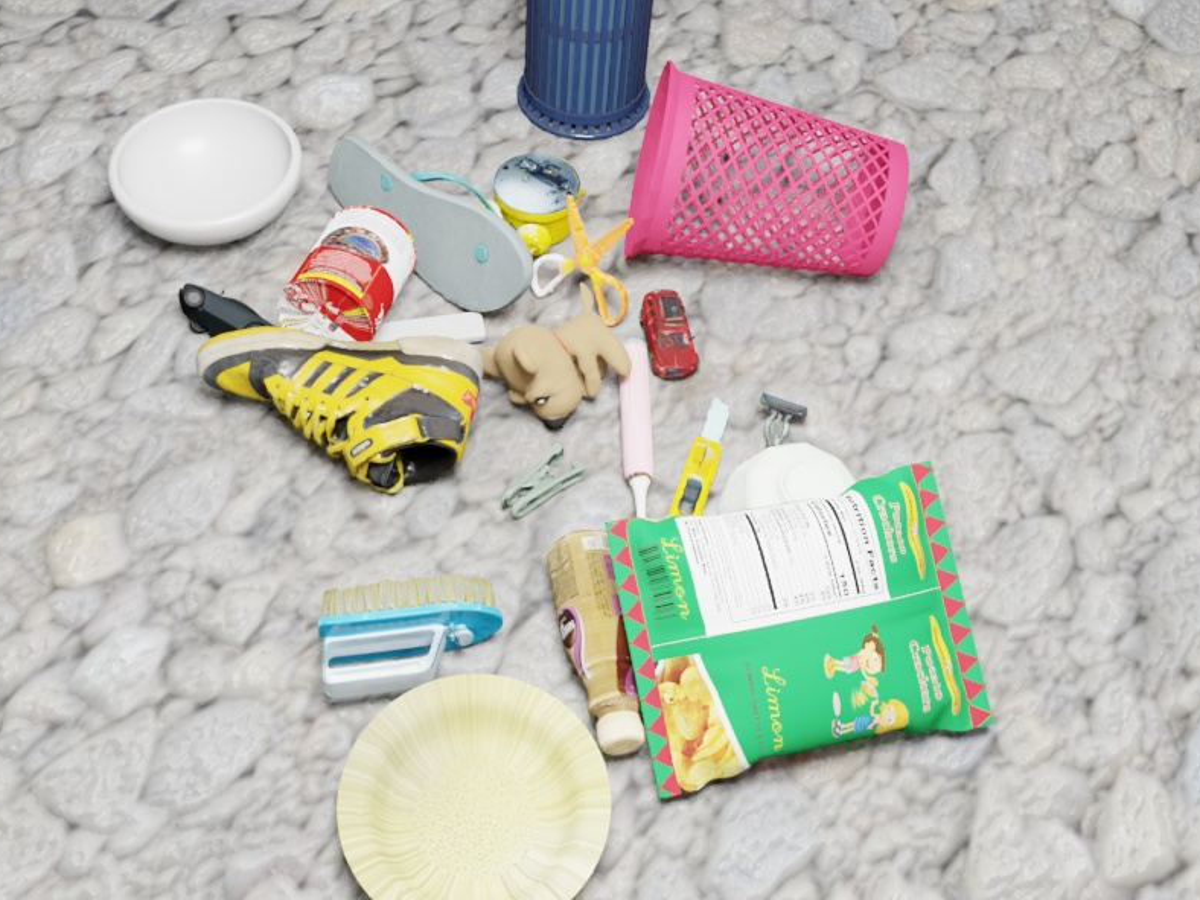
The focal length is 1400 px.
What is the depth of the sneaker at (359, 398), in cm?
114.1
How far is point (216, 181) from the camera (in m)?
1.285
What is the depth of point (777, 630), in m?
0.966
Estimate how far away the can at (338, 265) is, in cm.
121.9
